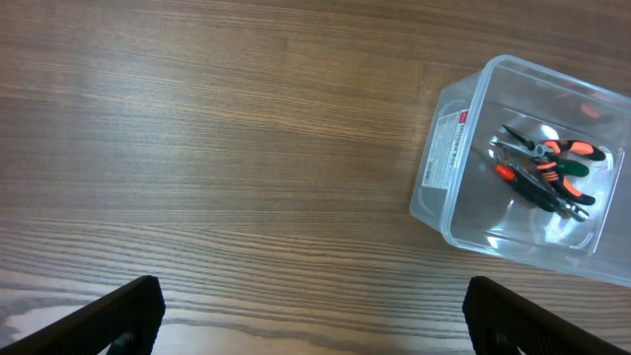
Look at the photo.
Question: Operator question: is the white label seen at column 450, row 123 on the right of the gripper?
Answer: yes

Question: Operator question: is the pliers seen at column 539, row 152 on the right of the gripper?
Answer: yes

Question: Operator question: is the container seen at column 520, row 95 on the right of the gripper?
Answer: yes

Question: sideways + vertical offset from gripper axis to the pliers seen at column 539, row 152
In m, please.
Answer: 0.280 metres to the right and 0.073 metres down

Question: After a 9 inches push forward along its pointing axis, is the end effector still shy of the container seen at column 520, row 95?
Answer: yes

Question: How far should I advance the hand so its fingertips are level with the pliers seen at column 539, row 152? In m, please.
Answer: 0.301 metres

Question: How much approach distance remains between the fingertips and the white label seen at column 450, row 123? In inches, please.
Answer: 9.9 inches

